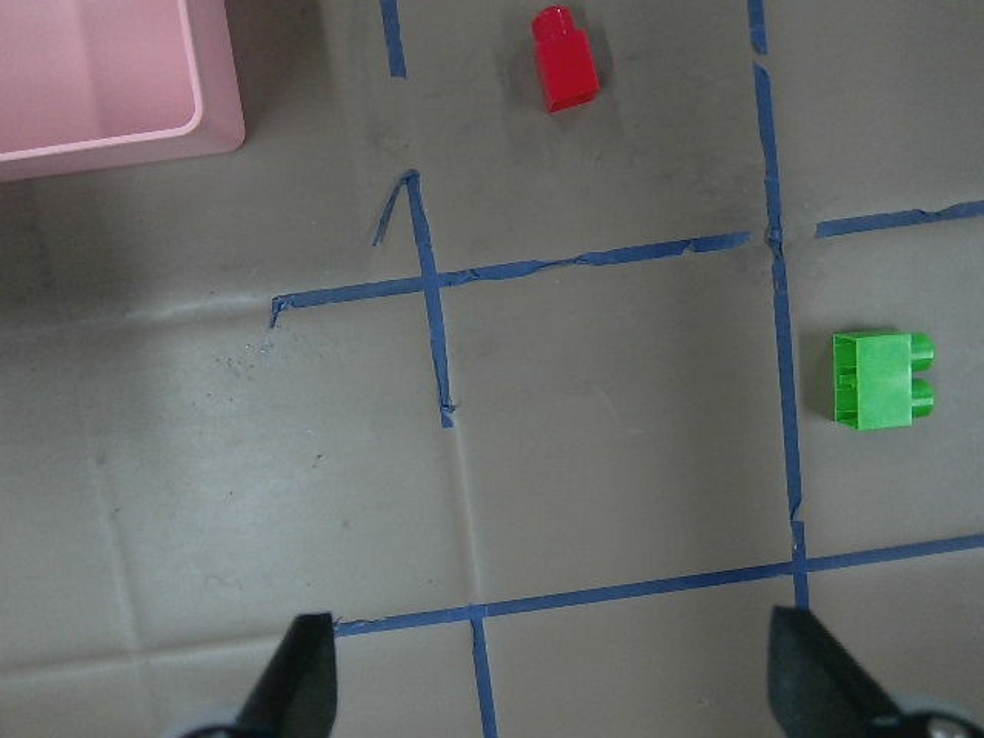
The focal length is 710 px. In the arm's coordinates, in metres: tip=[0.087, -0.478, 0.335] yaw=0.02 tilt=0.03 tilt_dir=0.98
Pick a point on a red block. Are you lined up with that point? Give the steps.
Red block: at (565, 62)
Going straight down, the gripper lands at: (507, 416)
Error right in the image ≈ 0.038 m
Error up in the image ≈ 0.227 m
Image right, in the arm's axes = (cos(yaw), sin(yaw)) = (cos(0.02), sin(0.02)) = (1.000, 0.020)
Image up, in the arm's axes = (-sin(yaw), cos(yaw)) = (-0.020, 1.000)
Move = error right × image right + error up × image up = 0.038 × (1.000, 0.020) + 0.227 × (-0.020, 1.000) = (0.033, 0.228) m
New position = tip + move = (0.087, -0.478) + (0.033, 0.228) = (0.120, -0.250) m
Distance to move = √(0.033² + 0.228²) = 0.230 m
Lined up (within 0.02 m)? 0.230 ≥ 0.02, so no
